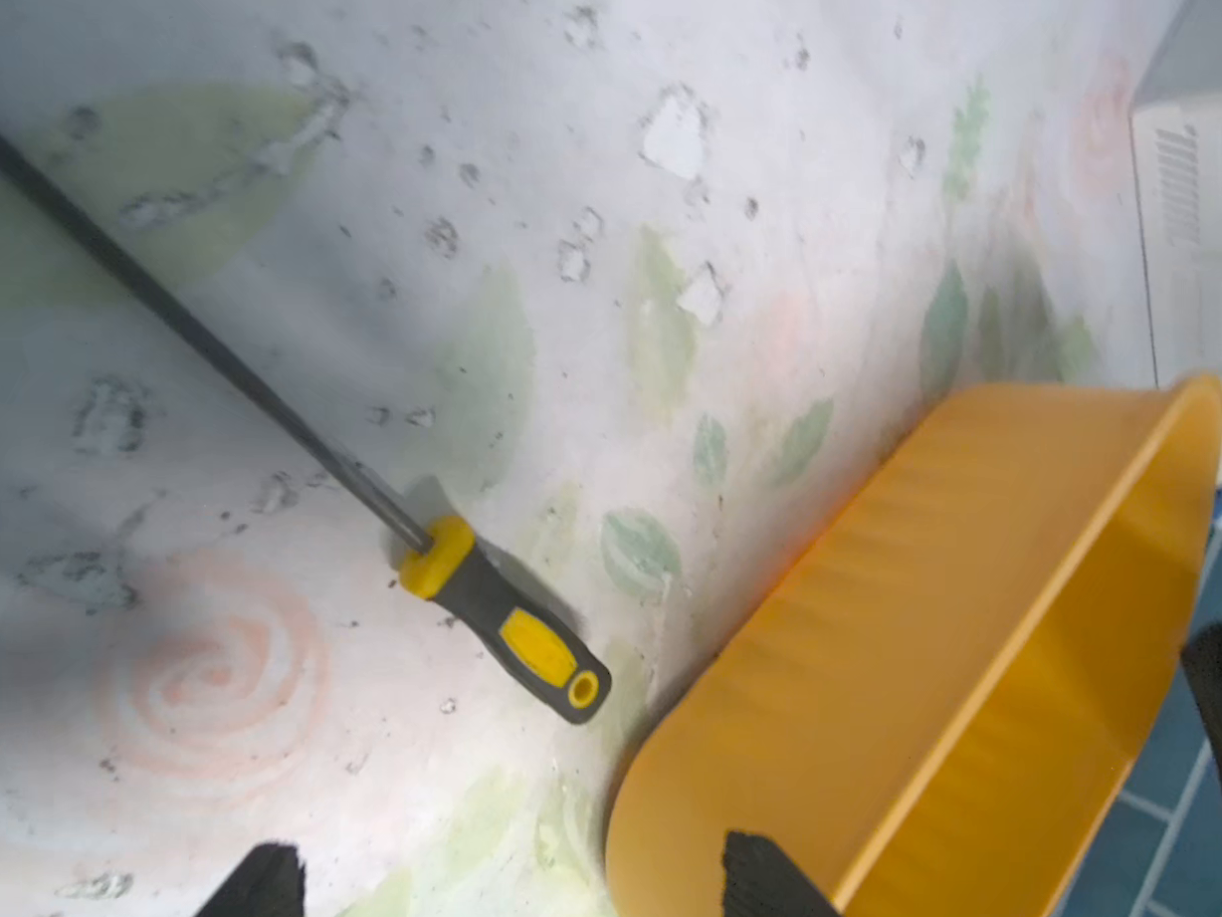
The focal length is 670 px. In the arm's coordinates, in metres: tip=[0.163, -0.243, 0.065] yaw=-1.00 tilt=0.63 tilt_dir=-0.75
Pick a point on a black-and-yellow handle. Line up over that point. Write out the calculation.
Black-and-yellow handle: pixel (448, 574)
Going straight down, the gripper lands at: (368, 655)
Gap right in the picture ≈ 0.014 m
Gap up in the picture ≈ 0.017 m
Picture right, in the arm's axes = (cos(yaw), sin(yaw)) = (cos(-1.00), sin(-1.00)) = (0.540, -0.841)
Picture up, in the arm's axes = (-sin(yaw), cos(yaw)) = (0.841, 0.540)
Move = gap right × picture right + gap up × picture up = 0.014 × (0.540, -0.841) + 0.017 × (0.841, 0.540) = (0.022, -0.003) m
New position = tip + move = (0.163, -0.243) + (0.022, -0.003) = (0.185, -0.246) m
Distance to move = √(0.022² + (-0.003)²) = 0.022 m
Lined up before the move (within 0.02 m)? 0.022 ≥ 0.02, so no
